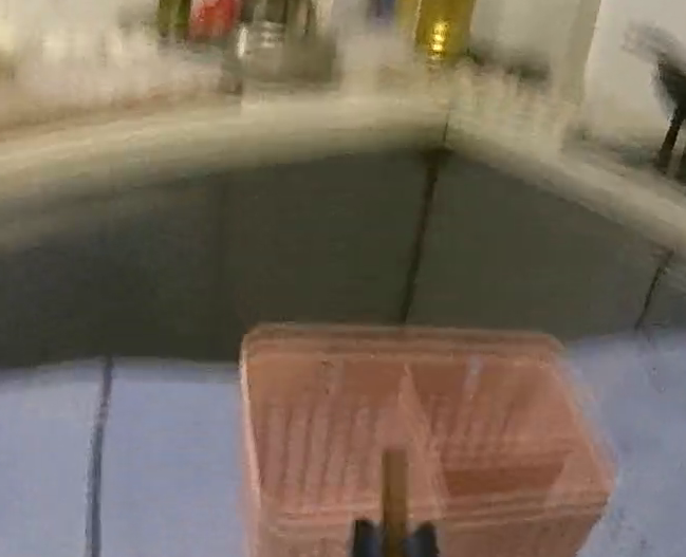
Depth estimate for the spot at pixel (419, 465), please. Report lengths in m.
0.286 m
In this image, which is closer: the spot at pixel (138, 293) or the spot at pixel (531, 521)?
the spot at pixel (531, 521)
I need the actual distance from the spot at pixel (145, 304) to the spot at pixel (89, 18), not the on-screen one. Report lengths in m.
0.603 m
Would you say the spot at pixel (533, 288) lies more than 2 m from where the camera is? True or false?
false
